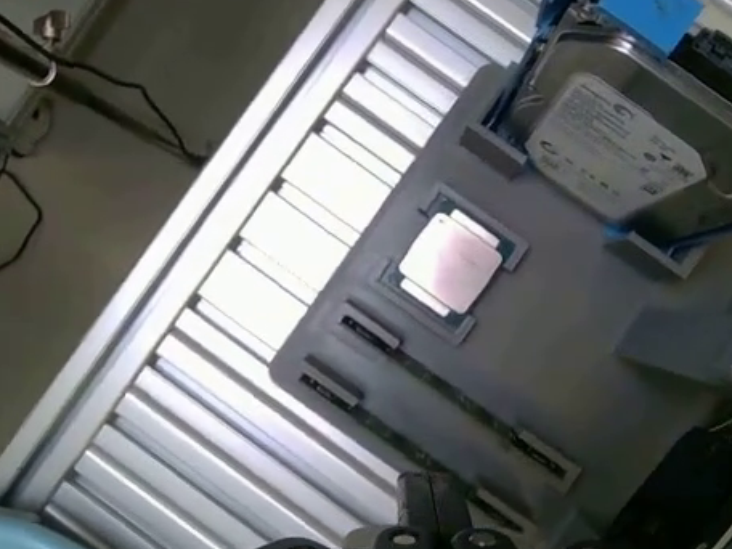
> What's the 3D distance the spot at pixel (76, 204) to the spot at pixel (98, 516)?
Roughly 1.041 metres.
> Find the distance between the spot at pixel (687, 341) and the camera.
Roughly 0.245 metres.
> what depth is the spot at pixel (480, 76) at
Roughly 0.342 metres.
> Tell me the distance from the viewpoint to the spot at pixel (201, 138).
Roughly 1.232 metres.
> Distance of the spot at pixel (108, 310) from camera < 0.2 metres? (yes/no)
No.
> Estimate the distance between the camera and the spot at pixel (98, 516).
Roughly 0.352 metres.
